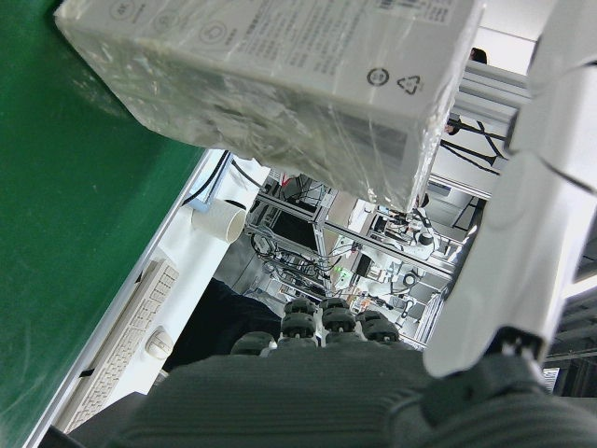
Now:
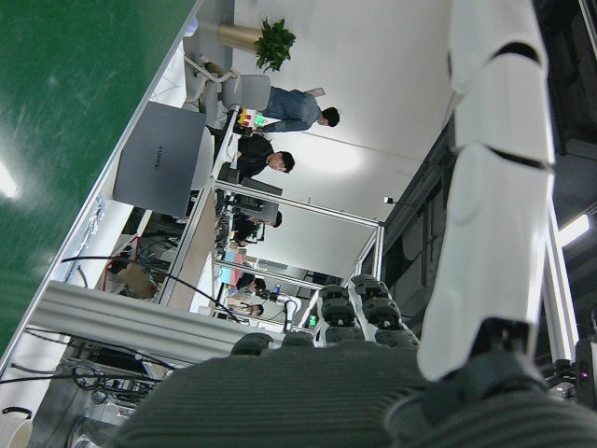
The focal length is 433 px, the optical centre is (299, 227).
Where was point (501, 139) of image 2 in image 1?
moved
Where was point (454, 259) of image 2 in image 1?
moved
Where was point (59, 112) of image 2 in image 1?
out of view
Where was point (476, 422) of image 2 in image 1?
on the gripper
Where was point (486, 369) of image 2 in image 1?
on the gripper
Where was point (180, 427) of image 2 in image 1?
on the gripper
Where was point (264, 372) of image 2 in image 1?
on the gripper
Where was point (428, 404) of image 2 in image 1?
on the gripper
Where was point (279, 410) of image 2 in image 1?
on the gripper
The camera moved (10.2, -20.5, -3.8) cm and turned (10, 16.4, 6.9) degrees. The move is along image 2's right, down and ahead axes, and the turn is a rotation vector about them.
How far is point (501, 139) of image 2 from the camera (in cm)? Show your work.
In image 1: it moved, so can't triangulate
Estimated depth ≈ 10.6 cm
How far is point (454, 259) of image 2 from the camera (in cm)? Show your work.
In image 1: it moved, so can't triangulate
Estimated depth ≈ 10.2 cm
